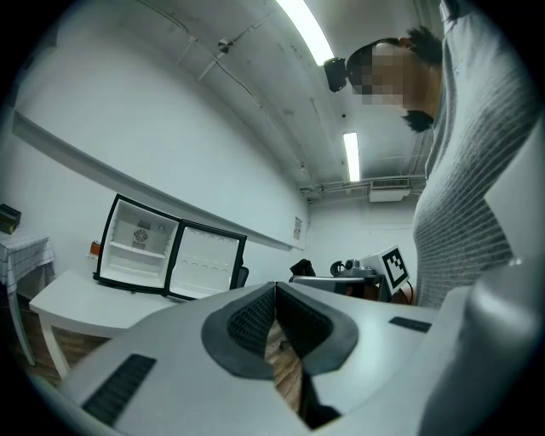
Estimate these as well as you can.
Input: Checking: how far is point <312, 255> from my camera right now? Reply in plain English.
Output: Seen from the camera, point <312, 255> lies at a depth of 3348 mm.
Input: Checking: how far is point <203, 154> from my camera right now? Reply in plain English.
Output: Seen from the camera, point <203, 154> lies at a depth of 1335 mm.
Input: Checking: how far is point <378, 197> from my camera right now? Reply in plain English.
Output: Seen from the camera, point <378, 197> lies at a depth of 2574 mm.
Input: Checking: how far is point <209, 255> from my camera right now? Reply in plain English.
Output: Seen from the camera, point <209, 255> lies at a depth of 699 mm.
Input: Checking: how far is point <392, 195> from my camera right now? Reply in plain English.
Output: Seen from the camera, point <392, 195> lies at a depth of 2335 mm.
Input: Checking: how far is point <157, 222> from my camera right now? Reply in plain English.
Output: Seen from the camera, point <157, 222> lies at a depth of 738 mm.
